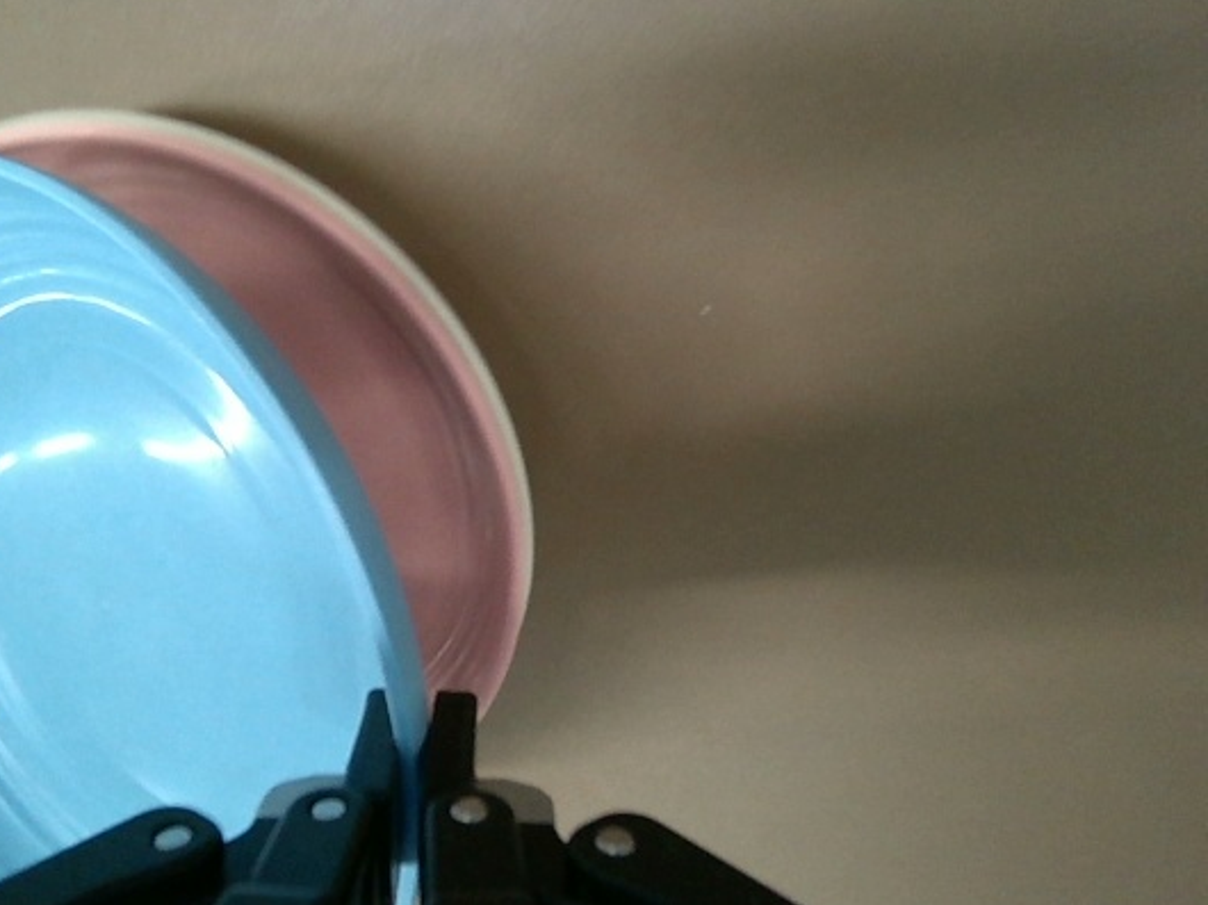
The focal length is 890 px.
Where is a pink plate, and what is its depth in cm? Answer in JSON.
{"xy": [370, 336], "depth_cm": 21.7}
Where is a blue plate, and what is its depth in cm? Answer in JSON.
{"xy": [80, 552], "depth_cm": 19.0}
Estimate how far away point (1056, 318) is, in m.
0.181
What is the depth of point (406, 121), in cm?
19.6
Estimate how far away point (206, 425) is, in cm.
16.8
